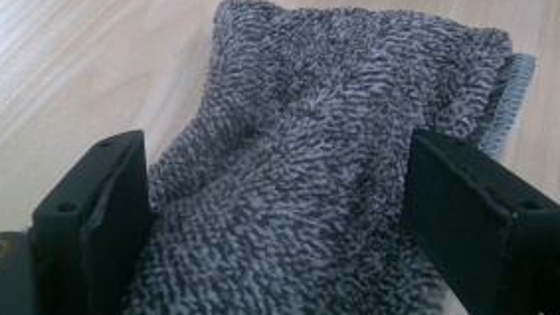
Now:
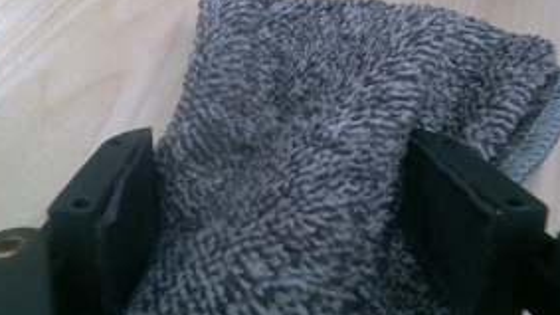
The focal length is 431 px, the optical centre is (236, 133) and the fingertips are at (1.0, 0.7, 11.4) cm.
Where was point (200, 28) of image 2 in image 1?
[217, 38]
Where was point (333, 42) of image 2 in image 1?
[322, 46]
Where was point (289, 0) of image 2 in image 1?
[287, 13]
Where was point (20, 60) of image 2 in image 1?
[68, 61]
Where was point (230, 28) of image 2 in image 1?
[242, 35]
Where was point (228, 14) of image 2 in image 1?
[239, 25]
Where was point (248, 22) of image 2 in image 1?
[255, 32]
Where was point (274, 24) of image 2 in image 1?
[274, 34]
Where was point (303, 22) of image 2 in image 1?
[299, 31]
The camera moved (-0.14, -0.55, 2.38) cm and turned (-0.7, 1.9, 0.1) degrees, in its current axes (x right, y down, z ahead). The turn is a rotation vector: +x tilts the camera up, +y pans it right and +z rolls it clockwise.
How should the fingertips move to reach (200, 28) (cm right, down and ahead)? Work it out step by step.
Same point in image 1: (217, 38)
Lens distortion: small
With the camera's turn undone = (217, 38) rotated by (0.7, -1.9, -0.1) degrees = (202, 32)
Disparity in y = 32 - 28 = 4 px, too small to triangulate
Depth by eye ~ 11.1 cm
Right of the camera = (x - centre x) * depth / focal length = (200 - 236) * 11.1 / 431 = -0.9 cm
Down from the camera = (y - centre y) * depth / focal length = (28 - 133) * 11.1 / 431 = -2.7 cm
From the fingertips = (right, down, depth) - fingertips = (-0.9, -2.7, 11.1) - (1.0, 0.7, 11.4) = (-1.9, -3.4, -0.3) cm
Between the fingers? no
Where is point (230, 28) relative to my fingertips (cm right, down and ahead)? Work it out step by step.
Same point in image 1: (242, 35)
Lens distortion: small
With the camera's turn undone = (242, 35) rotated by (0.7, -1.9, -0.1) degrees = (228, 29)
Disparity in x = 228 - 230 = -2 px, too small to triangulate
Depth by eye ~ 10.5 cm
Right of the camera = (x - centre x) * depth / focal length = (230 - 236) * 10.5 / 431 = -0.1 cm
Down from the camera = (y - centre y) * depth / focal length = (28 - 133) * 10.5 / 431 = -2.6 cm
From the fingertips = (right, down, depth) - fingertips = (-0.1, -2.6, 10.5) - (1.0, 0.7, 11.4) = (-1.1, -3.3, -0.9) cm
Between the fingers? no
